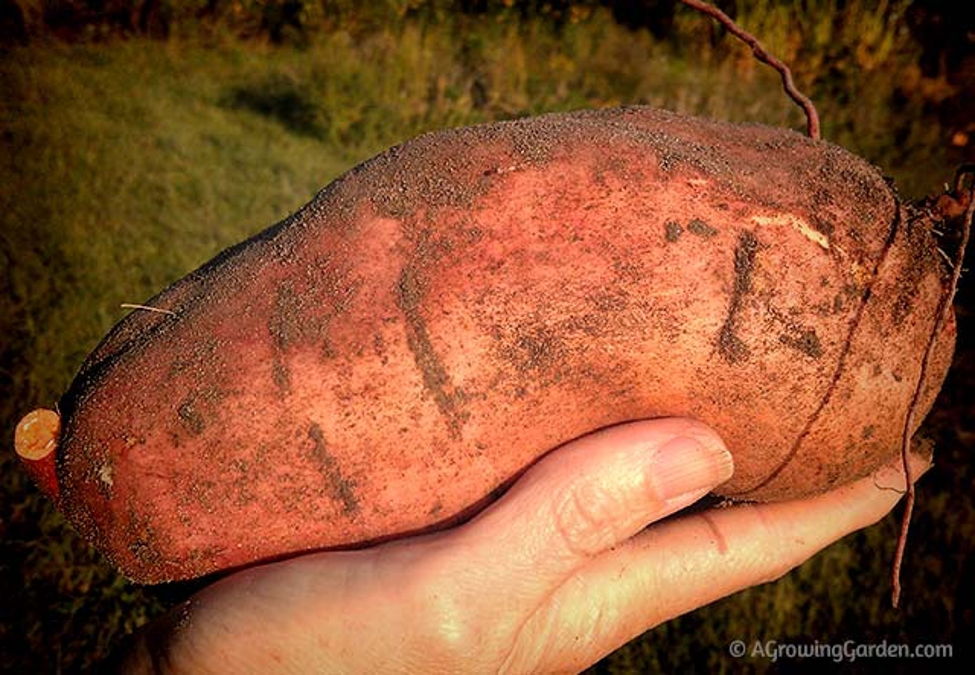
**Question:** Estimate the distance that separates the spot at pixel (294, 386) and the sweet potato at (508, 334).
**Answer:** 1.8 inches

**Question:** Can you estimate how far the spot at pixel (495, 459) is from the spot at pixel (605, 255)?
**Answer:** 1.9 inches

**Question:** distance from camera to the sweet potato at (508, 334)?
**Answer:** 8.4 inches

**Question:** Depth to the spot at pixel (605, 255), please.
**Answer:** 8.4 inches

